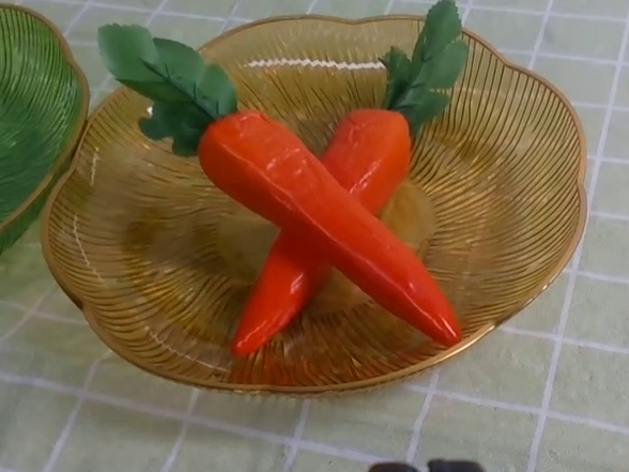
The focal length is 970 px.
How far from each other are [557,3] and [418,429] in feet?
1.024

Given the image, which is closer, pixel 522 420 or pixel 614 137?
pixel 522 420

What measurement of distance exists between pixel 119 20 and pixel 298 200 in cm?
27.1

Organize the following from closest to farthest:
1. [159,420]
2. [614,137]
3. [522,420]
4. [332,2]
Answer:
[522,420] → [159,420] → [614,137] → [332,2]

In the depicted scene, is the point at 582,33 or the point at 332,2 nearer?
the point at 582,33

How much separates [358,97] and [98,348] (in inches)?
7.71

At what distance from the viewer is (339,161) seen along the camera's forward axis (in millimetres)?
463

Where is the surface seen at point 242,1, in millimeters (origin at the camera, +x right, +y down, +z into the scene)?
(-45, -149, 634)

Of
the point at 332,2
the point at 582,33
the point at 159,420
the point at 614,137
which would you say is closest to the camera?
the point at 159,420

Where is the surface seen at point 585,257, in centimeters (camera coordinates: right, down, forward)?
(12.8, 1.0, 45.1)

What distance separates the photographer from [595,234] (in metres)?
0.460

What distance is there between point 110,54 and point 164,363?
141mm

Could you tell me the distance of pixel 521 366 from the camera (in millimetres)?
413

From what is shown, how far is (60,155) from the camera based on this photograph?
48.2 cm

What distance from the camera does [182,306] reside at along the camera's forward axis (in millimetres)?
460

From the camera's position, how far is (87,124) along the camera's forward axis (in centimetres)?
49.9

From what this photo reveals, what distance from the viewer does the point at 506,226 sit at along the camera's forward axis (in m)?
0.461

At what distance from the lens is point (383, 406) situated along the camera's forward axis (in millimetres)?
409

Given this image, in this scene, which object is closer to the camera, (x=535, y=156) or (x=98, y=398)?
(x=98, y=398)

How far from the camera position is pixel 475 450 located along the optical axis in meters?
0.388

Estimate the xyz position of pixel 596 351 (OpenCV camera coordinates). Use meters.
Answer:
(0.123, 0.050, 0.413)

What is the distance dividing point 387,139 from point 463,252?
6.6cm

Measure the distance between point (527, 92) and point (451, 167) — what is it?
54mm
